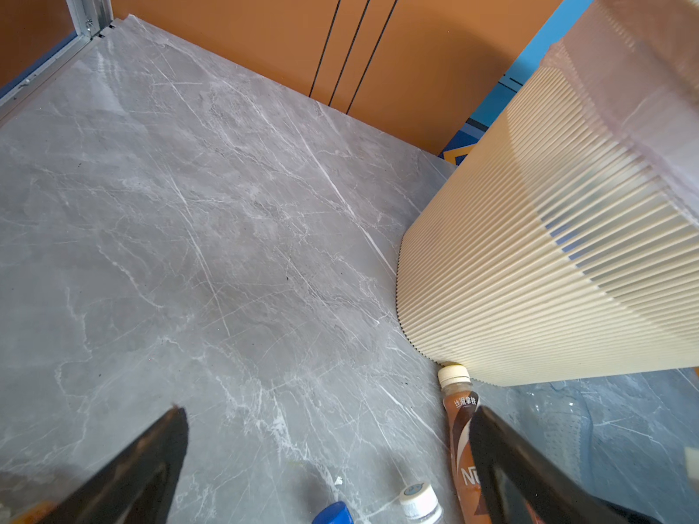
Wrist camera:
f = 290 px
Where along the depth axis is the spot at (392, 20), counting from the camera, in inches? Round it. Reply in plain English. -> From where the picture was taken, the spot at (392, 20) is about 17 in away.
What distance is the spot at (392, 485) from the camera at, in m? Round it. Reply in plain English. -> Along the camera's viewing axis, the spot at (392, 485) is 0.28 m out.
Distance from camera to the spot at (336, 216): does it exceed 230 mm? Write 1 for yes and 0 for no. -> 1
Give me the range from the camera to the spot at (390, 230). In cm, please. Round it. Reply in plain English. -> In this image, the depth of the spot at (390, 230) is roughly 44 cm.
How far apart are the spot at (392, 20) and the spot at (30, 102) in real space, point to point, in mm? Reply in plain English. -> A straight line from the spot at (392, 20) to the spot at (30, 102) would be 463 mm long.
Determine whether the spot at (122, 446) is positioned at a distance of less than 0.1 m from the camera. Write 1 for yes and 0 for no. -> 0
